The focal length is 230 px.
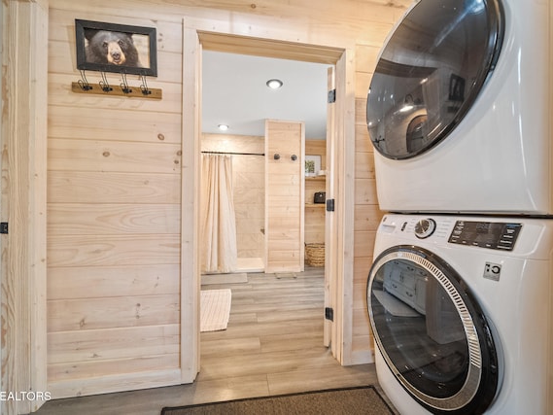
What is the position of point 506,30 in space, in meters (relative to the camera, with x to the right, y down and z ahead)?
(0.60, -0.46, 0.60)

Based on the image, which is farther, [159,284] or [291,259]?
[291,259]

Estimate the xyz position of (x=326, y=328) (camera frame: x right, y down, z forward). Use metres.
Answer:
(0.34, 0.84, 1.58)

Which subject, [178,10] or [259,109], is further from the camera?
[259,109]

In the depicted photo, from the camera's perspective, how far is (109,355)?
1.17 m

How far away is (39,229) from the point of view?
106 cm

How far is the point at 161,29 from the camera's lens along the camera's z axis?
1.19 metres

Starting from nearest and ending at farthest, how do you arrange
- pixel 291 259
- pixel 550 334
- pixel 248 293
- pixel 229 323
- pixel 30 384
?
pixel 550 334 < pixel 30 384 < pixel 229 323 < pixel 248 293 < pixel 291 259

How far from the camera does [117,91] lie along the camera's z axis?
1.16 m

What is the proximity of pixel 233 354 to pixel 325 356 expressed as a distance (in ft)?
1.95

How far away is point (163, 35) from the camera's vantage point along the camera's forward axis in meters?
1.19

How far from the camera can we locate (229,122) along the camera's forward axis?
3.31m

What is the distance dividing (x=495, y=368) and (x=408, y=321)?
270 mm

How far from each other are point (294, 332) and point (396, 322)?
102cm

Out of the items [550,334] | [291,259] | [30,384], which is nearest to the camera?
[550,334]

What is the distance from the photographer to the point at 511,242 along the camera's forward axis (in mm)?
589

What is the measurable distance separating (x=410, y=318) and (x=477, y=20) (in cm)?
96

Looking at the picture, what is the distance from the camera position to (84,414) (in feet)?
3.44

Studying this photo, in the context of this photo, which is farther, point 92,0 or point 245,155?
point 245,155

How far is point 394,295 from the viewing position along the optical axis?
0.91 metres

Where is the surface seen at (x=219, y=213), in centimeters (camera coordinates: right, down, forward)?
(-84, 9, 333)

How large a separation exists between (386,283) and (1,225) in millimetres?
1699

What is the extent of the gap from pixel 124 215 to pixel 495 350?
151 centimetres
